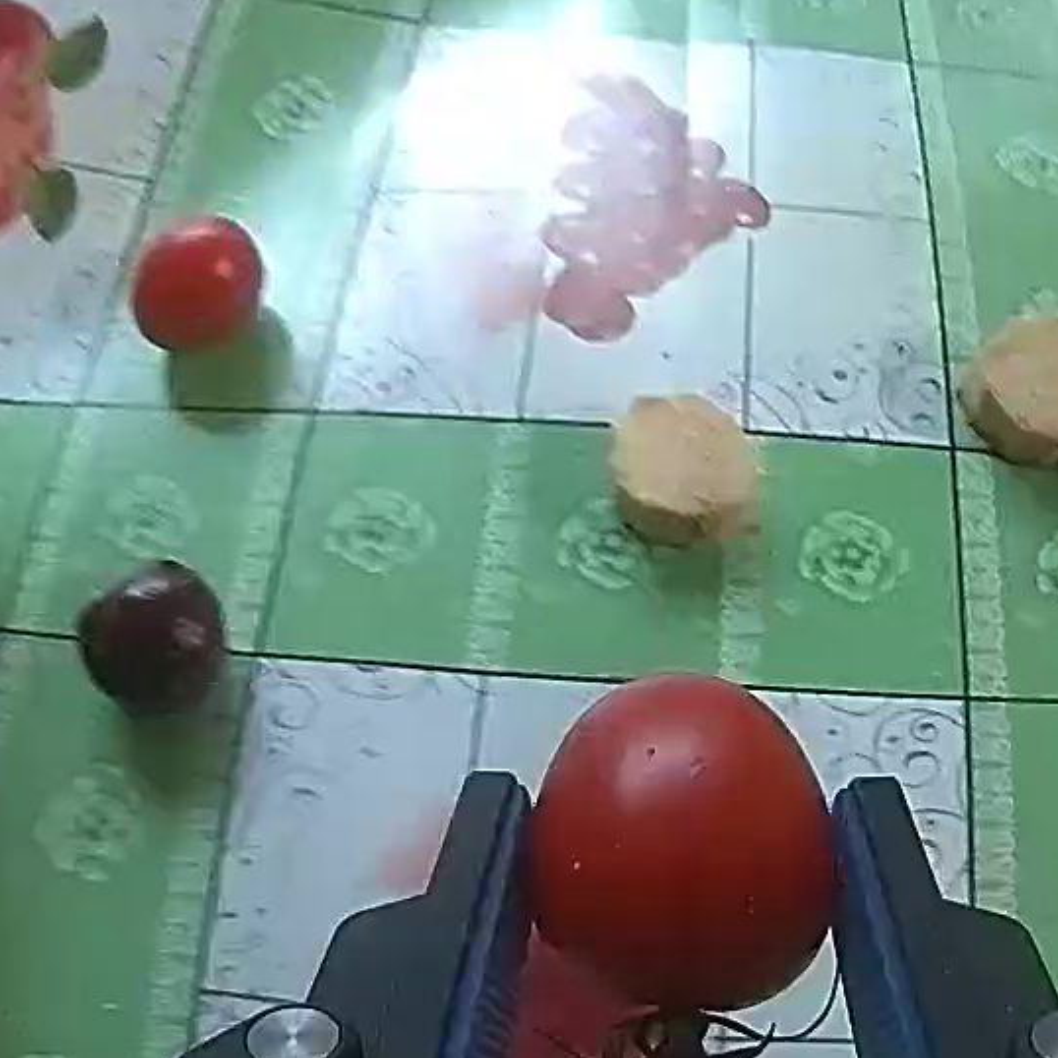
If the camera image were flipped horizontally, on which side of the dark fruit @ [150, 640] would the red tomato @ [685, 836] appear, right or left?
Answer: Left
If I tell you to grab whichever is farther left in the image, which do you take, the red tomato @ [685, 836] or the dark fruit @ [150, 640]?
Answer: The dark fruit
